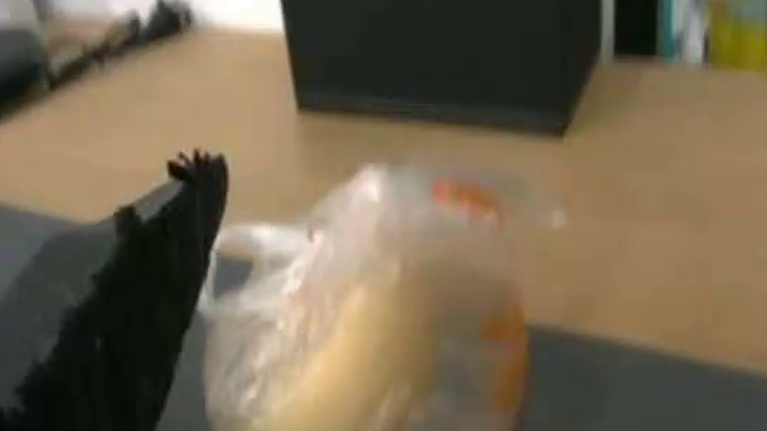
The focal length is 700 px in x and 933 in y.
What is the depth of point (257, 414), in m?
0.23
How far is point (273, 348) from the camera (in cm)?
22.8
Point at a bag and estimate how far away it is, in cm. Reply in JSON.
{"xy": [372, 374], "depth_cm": 22.1}
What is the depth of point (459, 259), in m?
0.23
